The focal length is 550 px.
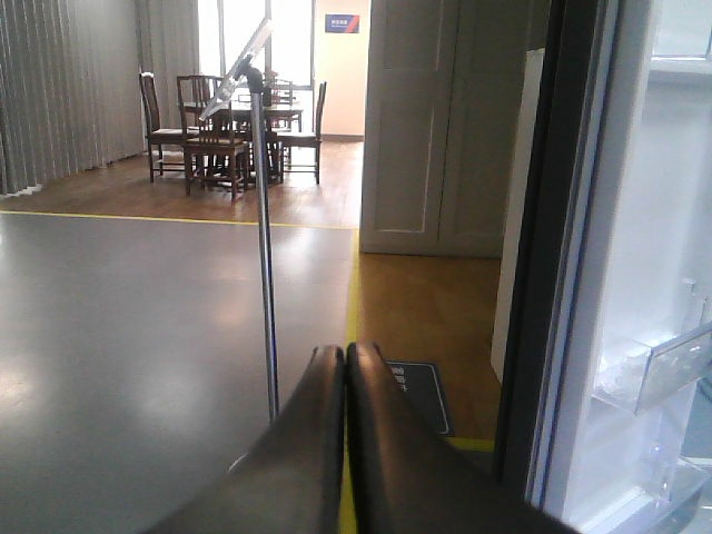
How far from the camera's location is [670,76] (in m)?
0.61

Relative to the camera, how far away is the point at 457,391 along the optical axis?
197.3cm

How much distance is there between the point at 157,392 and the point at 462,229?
2.19 meters

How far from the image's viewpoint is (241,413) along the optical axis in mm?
1801

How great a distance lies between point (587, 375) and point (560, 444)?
9.9 centimetres

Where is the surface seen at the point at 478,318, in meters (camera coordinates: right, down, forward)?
(0.640, 0.352, 2.594)

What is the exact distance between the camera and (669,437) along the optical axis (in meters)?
0.86

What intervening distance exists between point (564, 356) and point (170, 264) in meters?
2.85

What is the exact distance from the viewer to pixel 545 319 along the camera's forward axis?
2.117 feet

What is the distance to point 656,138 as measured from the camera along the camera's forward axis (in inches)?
25.04

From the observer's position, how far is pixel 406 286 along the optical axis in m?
3.00

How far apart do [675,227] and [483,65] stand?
2.69 metres

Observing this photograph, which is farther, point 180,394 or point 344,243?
point 344,243

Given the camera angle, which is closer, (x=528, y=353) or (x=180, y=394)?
(x=528, y=353)

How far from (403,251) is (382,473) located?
3.52m

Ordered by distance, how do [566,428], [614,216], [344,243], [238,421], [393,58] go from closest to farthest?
1. [614,216]
2. [566,428]
3. [238,421]
4. [393,58]
5. [344,243]

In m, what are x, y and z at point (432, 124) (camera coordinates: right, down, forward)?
(0.538, -0.718, 3.312)

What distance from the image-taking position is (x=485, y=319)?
2.60m

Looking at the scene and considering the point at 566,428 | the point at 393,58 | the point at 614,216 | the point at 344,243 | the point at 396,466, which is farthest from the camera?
the point at 344,243

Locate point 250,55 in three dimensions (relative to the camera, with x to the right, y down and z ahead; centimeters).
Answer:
(-17.1, -35.4, 103.8)

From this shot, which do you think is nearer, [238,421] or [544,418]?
[544,418]

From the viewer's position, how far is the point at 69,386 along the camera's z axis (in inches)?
76.37

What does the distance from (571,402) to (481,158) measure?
2.84m
